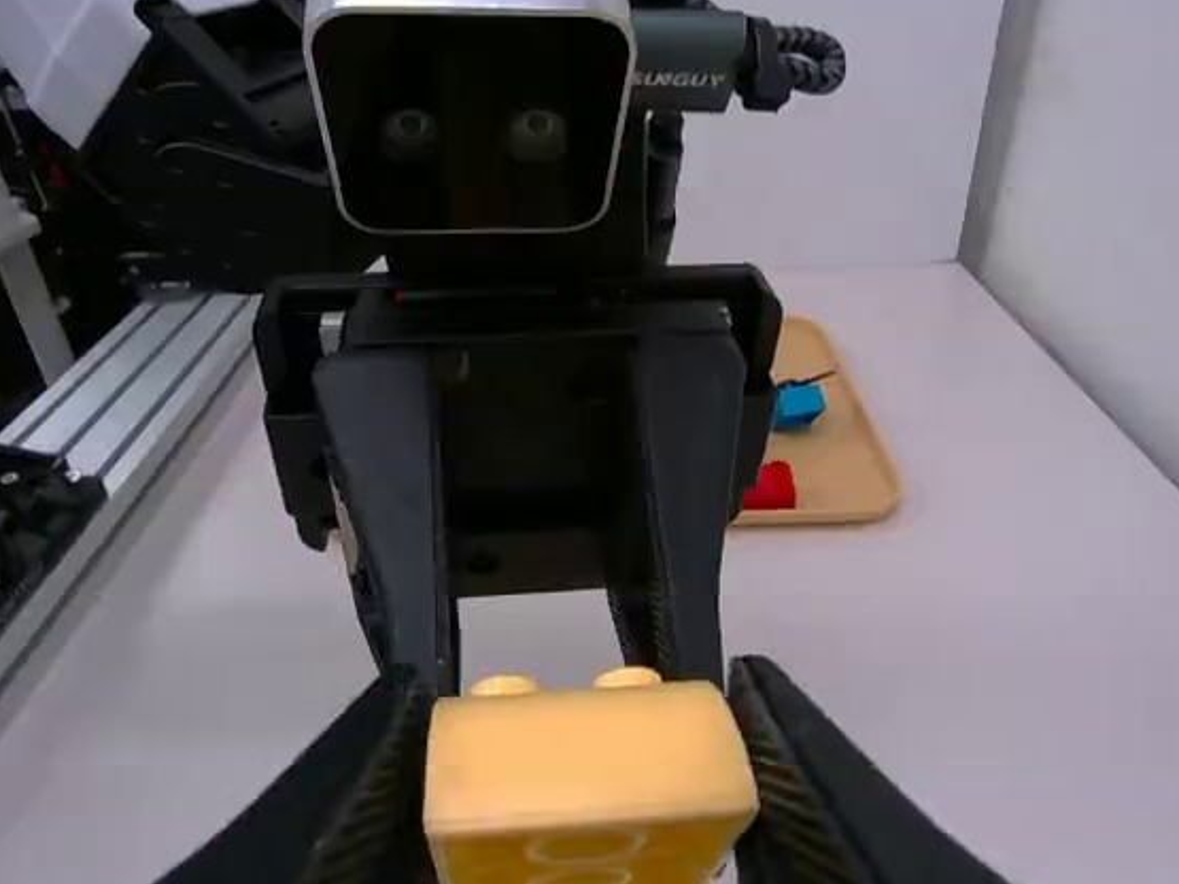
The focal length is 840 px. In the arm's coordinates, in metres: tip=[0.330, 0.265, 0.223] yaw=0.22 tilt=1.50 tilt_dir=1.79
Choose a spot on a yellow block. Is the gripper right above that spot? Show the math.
Yellow block: pixel (612, 789)
Spot straight below the gripper: (582, 706)
Offset right in the image ≈ 0.003 m
Offset up in the image ≈ -0.014 m
Image right, in the arm's axes = (cos(yaw), sin(yaw)) = (cos(0.22), sin(0.22)) = (0.976, 0.218)
Image up, in the arm's axes = (-sin(yaw), cos(yaw)) = (-0.218, 0.976)
Move = offset right × image right + offset up × image up = 0.003 × (0.976, 0.218) + (-0.014) × (-0.218, 0.976) = (0.006, -0.013) m
New position = tip + move = (0.330, 0.265) + (0.006, -0.013) = (0.336, 0.252) m
Distance to move = √(0.006² + (-0.013)²) = 0.014 m
Lined up (within 0.02 m)? 0.014 < 0.02, so yes
